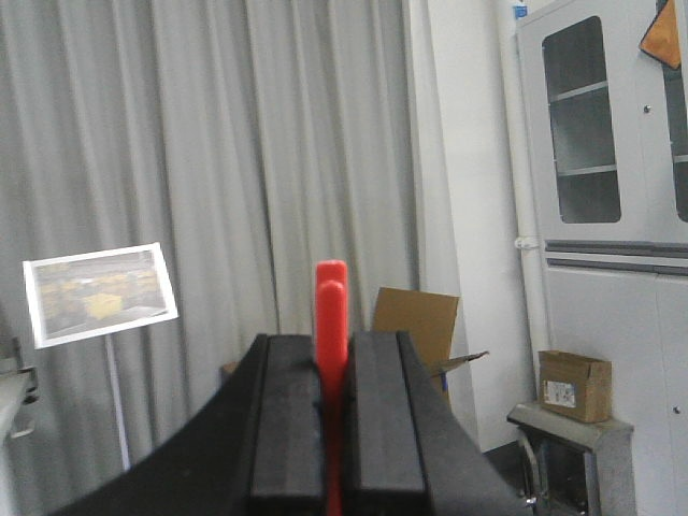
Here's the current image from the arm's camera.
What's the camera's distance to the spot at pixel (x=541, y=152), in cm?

It's roughly 190.4 cm from the lens.

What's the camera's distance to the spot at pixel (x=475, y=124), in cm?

It's roughly 210.2 cm from the lens.

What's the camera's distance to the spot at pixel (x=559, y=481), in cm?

It's roughly 179.5 cm from the lens.

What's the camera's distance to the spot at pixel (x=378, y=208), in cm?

It's roughly 202.1 cm from the lens.

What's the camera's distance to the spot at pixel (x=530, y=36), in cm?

It's roughly 187.9 cm from the lens.

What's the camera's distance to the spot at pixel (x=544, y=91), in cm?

It's roughly 185.6 cm from the lens.

